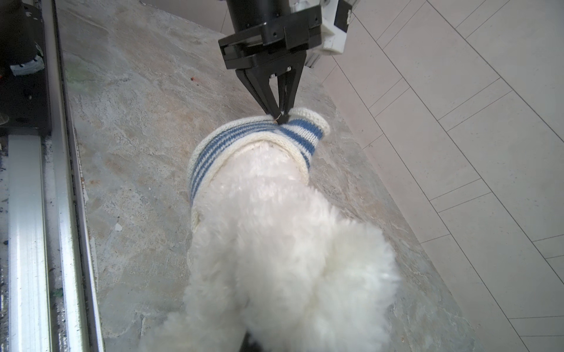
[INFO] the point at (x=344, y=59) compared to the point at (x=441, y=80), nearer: The point at (x=441, y=80)
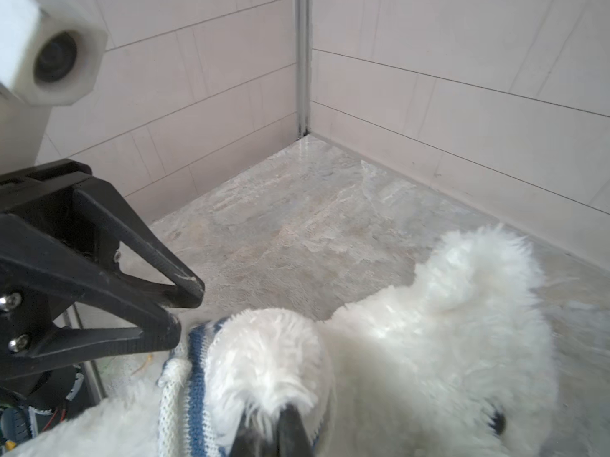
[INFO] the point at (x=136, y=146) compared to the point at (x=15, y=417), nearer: The point at (x=15, y=417)
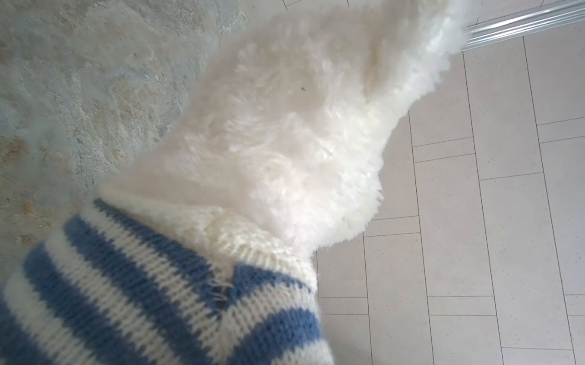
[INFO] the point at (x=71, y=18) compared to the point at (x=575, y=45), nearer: The point at (x=71, y=18)
